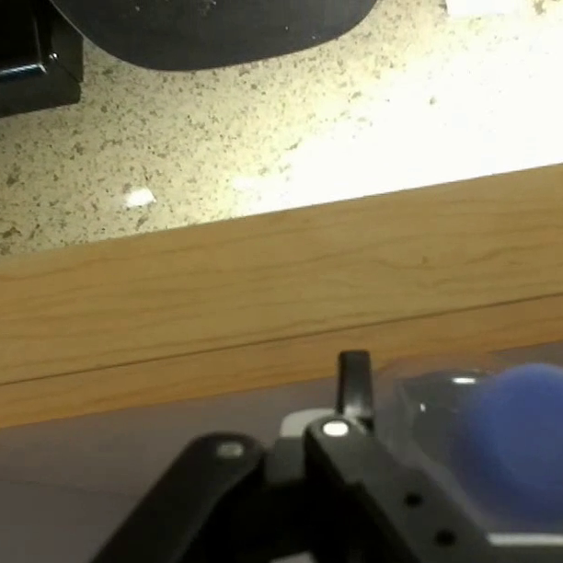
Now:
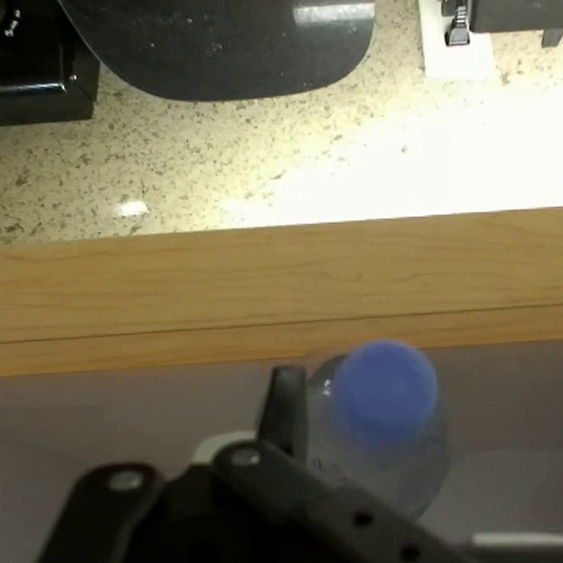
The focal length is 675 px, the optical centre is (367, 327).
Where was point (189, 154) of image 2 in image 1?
[192, 131]
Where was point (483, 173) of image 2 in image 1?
[525, 119]
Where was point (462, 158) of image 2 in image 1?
[499, 104]
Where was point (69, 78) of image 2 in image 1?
[48, 57]
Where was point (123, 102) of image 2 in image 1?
[114, 80]
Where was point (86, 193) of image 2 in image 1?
[85, 186]
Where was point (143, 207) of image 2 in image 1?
[148, 196]
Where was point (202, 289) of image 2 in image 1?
[228, 295]
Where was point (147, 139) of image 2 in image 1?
[145, 119]
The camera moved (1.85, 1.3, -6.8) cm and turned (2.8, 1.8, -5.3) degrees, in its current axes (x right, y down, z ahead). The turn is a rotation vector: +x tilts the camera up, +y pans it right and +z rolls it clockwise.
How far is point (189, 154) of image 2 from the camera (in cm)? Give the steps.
Same point in image 1: (192, 131)
Lens distortion: small
Without the rotation = (192, 131) rotated by (-2.8, -1.8, 5.3) degrees = (189, 149)
Disparity in y = 149 − 154 = -5 px, too small to triangulate
Depth by eye ≈ 66.6 cm
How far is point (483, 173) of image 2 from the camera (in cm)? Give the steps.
Same point in image 1: (525, 119)
Lens distortion: small
Without the rotation = (525, 119) rotated by (-2.8, -1.8, 5.3) degrees = (518, 170)
Disparity in x = 518 − 483 = 35 px
Pixels from centre = 518 − 367 = 151 px
Depth = (focal length × move right − pixels from centre × move ahead) / disparity = (675 × 1.85 − 151 × (-6.8)) / 35 = (1248.75 − (-1026.8)) / 35 = 2275.55 / 35 = 65.0 cm
